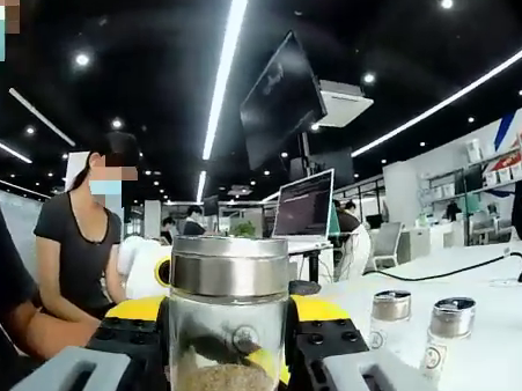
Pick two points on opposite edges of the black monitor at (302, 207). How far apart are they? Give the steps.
Physical span ≈ 21.7 cm
Edge pixels: (300, 235), (306, 177)
Span in the image = √((306 - 300)² + (235 - 177)²) = 58 px
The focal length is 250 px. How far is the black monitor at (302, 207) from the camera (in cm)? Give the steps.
Depth = focal length × physical span / span in the image = 250 × 21.7 / 58 = 93.5 cm
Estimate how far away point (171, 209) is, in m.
6.333
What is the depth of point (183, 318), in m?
0.089
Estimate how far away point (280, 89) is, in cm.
84.7
